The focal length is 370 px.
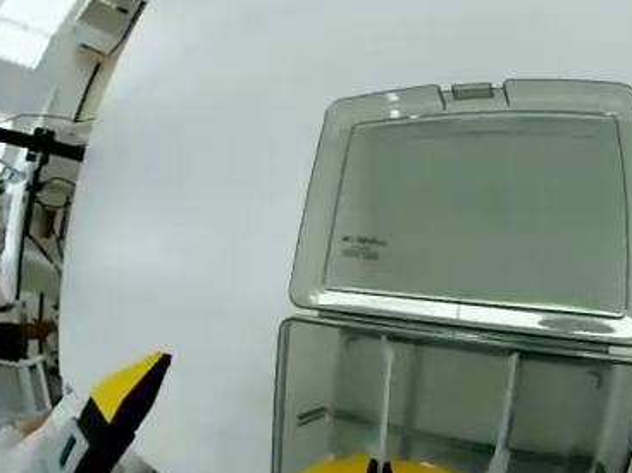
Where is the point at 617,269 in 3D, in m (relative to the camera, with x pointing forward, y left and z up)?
(0.105, -0.115, -0.008)

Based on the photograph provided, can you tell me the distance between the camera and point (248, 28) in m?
0.342

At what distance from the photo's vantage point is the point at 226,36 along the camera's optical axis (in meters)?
0.365

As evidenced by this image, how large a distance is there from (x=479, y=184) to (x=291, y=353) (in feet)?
0.388

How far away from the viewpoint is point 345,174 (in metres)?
0.191

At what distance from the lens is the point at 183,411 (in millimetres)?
285

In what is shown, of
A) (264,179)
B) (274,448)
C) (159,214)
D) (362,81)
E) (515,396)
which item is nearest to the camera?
(515,396)

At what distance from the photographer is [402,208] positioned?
0.168 metres

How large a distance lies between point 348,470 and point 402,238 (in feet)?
0.345

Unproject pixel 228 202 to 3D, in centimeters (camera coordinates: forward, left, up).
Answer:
(28.7, 7.1, 2.9)

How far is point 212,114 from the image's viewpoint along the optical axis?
0.334 meters

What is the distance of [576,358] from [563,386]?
1.4 cm

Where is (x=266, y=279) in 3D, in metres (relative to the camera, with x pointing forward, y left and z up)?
(0.247, 0.034, -0.029)

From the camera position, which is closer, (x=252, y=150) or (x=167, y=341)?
(x=252, y=150)

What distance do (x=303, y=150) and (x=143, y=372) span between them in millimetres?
172

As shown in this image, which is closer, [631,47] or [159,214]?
[631,47]

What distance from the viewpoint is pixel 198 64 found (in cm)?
38.5

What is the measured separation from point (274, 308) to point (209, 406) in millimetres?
109

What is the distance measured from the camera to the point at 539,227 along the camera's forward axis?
0.130 meters

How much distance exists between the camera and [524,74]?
0.557 ft

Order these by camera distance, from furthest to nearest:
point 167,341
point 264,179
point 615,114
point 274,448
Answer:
point 167,341
point 264,179
point 274,448
point 615,114

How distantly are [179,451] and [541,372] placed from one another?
1.025ft

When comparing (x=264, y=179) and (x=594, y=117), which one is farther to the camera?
(x=264, y=179)
